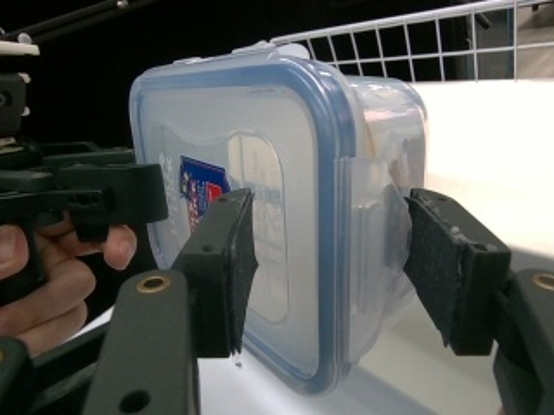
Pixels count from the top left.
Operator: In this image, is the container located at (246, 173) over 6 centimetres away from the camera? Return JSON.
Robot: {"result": true}
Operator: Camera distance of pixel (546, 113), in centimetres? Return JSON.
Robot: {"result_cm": 20.1}
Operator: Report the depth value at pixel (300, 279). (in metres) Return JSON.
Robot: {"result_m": 0.096}
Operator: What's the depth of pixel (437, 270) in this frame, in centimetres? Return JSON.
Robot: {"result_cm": 8.1}
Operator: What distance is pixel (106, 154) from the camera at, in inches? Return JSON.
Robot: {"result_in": 8.0}
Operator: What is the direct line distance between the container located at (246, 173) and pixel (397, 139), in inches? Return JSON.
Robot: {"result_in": 1.7}
